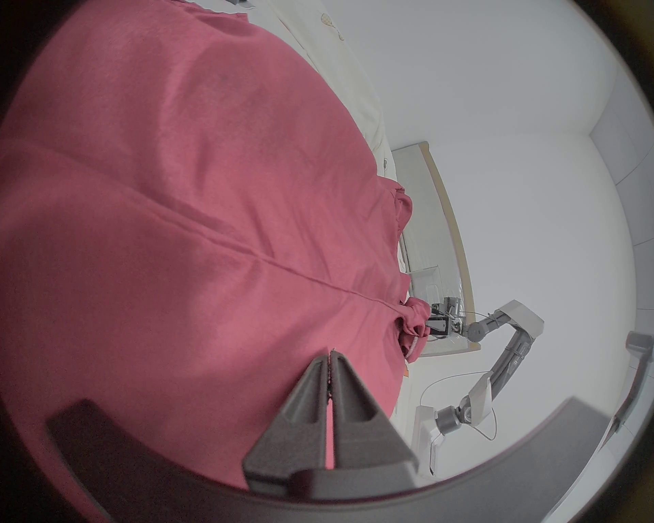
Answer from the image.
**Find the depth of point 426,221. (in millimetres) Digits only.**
1047

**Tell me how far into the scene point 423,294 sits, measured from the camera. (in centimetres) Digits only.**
59.7

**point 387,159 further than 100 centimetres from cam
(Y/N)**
N

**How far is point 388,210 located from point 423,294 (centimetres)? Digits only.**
42.7

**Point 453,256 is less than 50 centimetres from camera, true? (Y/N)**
N

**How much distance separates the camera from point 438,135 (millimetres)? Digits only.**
1015

